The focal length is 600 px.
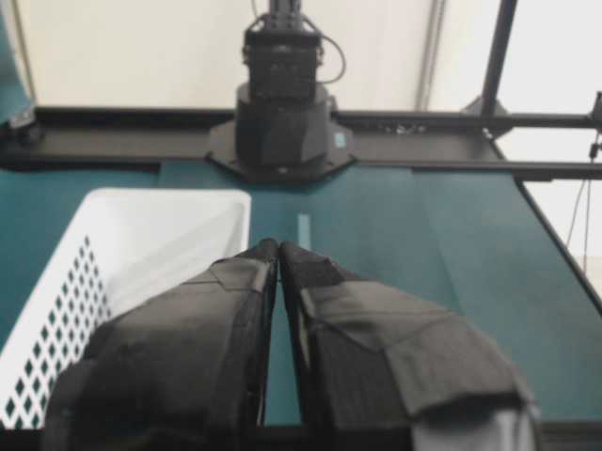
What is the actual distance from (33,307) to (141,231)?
0.489ft

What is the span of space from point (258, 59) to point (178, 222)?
0.847 ft

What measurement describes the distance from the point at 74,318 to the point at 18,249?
8.20 inches

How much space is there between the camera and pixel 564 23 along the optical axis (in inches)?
56.91

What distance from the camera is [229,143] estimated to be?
0.79 m

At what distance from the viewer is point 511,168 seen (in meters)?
0.80

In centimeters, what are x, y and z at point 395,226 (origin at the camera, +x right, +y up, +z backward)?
(11.9, -0.7, -67.5)

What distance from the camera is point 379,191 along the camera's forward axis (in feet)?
2.42

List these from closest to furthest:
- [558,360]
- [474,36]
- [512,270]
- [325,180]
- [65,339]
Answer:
[65,339]
[558,360]
[512,270]
[325,180]
[474,36]

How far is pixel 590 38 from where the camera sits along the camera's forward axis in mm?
1470

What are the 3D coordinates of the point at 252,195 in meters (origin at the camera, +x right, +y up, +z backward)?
(-0.045, 0.030, -0.716)

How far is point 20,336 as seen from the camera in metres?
0.36

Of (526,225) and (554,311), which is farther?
(526,225)

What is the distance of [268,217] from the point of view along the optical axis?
68.2 centimetres

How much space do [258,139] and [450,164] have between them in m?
0.26

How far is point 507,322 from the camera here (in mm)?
555

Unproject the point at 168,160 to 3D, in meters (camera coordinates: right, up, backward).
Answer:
(-0.156, 0.078, -0.767)

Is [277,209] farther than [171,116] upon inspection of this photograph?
No

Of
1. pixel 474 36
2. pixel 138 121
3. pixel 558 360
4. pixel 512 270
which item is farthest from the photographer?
pixel 474 36

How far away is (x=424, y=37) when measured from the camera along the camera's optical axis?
136.1 cm

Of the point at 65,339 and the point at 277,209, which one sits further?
the point at 277,209

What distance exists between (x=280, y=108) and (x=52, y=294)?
38.5cm

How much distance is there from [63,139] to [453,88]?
3.107 feet
